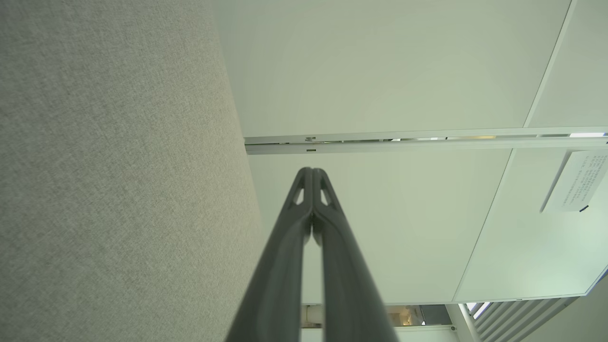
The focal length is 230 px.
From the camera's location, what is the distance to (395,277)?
1.207 meters

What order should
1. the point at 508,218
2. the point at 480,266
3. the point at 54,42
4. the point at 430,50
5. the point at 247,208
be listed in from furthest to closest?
the point at 480,266 > the point at 508,218 > the point at 430,50 > the point at 247,208 > the point at 54,42

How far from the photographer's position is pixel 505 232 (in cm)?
101.1

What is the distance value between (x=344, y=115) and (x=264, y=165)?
14.14 inches

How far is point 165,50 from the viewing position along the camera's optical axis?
0.225 metres

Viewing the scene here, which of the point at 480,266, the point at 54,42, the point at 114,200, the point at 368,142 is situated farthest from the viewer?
the point at 480,266

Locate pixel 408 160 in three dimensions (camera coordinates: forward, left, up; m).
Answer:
(0.849, -0.383, 0.008)

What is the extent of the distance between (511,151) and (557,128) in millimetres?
148

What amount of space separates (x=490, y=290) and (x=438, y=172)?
3.017 feet

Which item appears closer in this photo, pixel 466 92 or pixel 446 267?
pixel 466 92

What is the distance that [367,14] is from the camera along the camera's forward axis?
0.619 meters

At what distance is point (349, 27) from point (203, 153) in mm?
566

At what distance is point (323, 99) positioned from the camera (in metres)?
0.754

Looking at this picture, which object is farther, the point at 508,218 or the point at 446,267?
the point at 446,267

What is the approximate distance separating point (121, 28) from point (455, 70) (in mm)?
790

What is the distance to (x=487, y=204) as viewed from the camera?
3.084 feet

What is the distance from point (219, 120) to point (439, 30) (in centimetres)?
64.4

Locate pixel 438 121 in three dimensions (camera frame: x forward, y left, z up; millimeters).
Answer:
(760, -445, 135)

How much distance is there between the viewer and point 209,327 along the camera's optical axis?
0.973 feet

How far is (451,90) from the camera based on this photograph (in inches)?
27.63

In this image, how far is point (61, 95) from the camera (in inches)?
5.19

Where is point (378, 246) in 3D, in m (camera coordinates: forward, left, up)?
(1.093, -0.352, -0.401)
